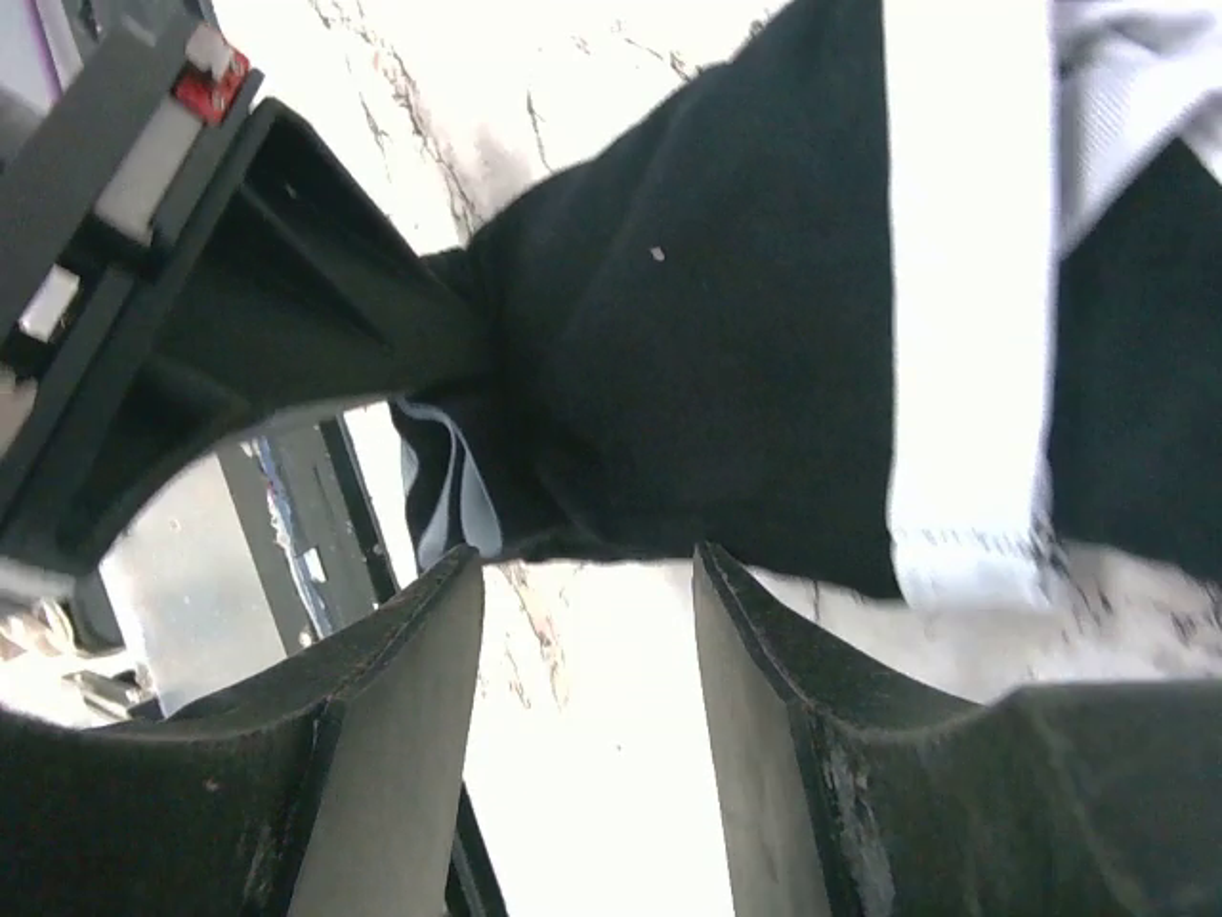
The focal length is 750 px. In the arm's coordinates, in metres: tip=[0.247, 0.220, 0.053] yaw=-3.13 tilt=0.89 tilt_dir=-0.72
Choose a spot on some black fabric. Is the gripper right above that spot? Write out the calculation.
Black fabric: pixel (684, 291)
Spot straight below the gripper: (665, 523)
Offset right in the image ≈ 0.007 m
Offset up in the image ≈ 0.052 m
Image right, in the arm's axes = (cos(yaw), sin(yaw)) = (cos(-3.13), sin(-3.13)) = (-1.000, -0.012)
Image up, in the arm's axes = (-sin(yaw), cos(yaw)) = (0.012, -1.000)
Move = offset right × image right + offset up × image up = 0.007 × (-1.000, -0.012) + 0.052 × (0.012, -1.000) = (-0.006, -0.052) m
Goal = tip + move = (0.247, 0.220) + (-0.006, -0.052) = (0.241, 0.168) m
Length of the move = √((-0.006)² + (-0.052)²) = 0.052 m
Lined up (within 0.02 m)? 0.052 ≥ 0.02, so no
